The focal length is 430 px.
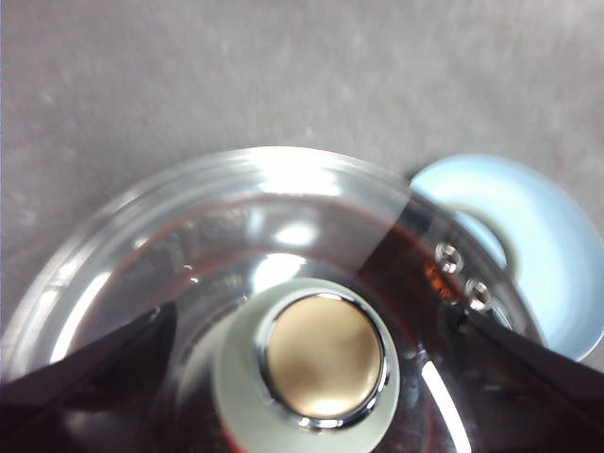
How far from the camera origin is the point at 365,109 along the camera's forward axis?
45.0cm

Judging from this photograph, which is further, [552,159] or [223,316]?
[552,159]

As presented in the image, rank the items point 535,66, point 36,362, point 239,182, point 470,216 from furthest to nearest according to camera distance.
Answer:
point 535,66
point 470,216
point 239,182
point 36,362

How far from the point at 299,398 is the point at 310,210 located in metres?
0.140

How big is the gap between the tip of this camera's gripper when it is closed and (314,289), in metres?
0.019

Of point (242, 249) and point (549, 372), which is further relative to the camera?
point (242, 249)

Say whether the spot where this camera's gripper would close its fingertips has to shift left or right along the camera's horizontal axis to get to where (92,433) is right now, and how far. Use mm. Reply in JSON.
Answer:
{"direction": "left", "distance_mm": 45}

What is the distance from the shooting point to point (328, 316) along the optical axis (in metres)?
0.145

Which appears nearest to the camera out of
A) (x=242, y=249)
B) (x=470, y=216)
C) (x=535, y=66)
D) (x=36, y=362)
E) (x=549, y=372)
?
(x=549, y=372)

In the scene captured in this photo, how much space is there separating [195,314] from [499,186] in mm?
324

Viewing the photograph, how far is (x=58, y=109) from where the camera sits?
389 mm

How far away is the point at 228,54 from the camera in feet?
1.492

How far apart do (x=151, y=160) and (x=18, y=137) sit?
114mm

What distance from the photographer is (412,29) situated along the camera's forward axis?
52.3cm

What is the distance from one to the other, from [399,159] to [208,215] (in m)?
0.246

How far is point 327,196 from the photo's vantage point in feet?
0.829

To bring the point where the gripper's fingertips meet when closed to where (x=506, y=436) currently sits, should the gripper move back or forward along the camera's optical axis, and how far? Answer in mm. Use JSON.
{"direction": "back", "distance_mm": 33}

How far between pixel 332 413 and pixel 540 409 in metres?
0.063

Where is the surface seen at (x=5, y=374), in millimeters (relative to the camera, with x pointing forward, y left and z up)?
(173, 123, -60)

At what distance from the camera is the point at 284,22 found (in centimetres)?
49.3

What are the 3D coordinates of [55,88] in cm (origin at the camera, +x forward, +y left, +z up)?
(40.0, 23.6, 12.9)

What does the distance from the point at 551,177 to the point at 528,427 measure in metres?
0.422

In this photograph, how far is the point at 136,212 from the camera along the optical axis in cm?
21.5

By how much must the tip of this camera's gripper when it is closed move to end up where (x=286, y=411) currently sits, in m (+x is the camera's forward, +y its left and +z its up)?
(-0.001, 0.007, -0.030)

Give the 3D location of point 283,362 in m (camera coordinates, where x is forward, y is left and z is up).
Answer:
(0.136, 0.008, -0.043)

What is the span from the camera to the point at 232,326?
160mm

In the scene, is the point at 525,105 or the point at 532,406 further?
the point at 525,105
